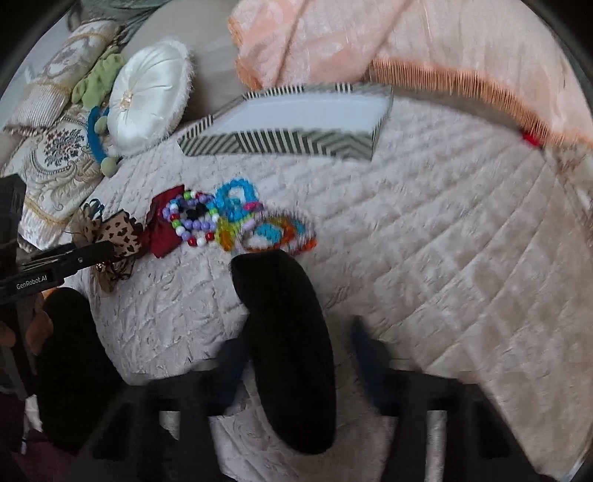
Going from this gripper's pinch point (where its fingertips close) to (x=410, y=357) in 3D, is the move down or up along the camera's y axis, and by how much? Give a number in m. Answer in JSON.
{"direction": "down", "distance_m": 0.020}

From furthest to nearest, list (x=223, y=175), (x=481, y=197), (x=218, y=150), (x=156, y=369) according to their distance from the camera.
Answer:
(x=218, y=150), (x=223, y=175), (x=481, y=197), (x=156, y=369)

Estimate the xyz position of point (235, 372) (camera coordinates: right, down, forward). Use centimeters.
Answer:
(-2.6, 4.4, 8.3)

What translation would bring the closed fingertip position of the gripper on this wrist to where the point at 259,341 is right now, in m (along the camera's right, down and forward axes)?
(-0.019, -0.001, -0.030)

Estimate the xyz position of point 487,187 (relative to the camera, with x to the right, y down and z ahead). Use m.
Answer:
(0.209, -0.083, 0.178)

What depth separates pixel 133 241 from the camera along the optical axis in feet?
0.593

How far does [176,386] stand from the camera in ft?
0.214

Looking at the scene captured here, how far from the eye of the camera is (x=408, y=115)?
0.290m

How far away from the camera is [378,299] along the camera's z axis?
143mm

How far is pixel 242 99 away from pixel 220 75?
6.73 inches

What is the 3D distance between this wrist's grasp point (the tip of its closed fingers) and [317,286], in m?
0.036

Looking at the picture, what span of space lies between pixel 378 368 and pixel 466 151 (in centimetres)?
30.2

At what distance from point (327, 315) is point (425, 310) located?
0.066 meters

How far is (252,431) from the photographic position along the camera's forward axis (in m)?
0.113

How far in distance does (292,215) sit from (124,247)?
171 mm

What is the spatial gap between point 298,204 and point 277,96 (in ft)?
1.185

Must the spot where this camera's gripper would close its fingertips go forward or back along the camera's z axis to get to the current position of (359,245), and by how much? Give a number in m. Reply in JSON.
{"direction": "forward", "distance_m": 0.041}

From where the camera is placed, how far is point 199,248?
0.665 feet

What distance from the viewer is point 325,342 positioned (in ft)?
0.329

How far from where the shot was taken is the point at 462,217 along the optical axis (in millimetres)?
164

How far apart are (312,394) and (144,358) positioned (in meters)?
0.160

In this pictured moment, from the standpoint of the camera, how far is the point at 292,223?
0.591 feet

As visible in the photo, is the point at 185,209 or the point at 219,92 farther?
the point at 219,92

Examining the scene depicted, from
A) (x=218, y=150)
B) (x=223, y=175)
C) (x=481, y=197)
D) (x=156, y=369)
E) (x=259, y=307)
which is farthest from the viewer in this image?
(x=218, y=150)

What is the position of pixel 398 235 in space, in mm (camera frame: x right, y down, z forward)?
(80, -22, 168)

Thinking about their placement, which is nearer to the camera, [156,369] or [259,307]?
[259,307]
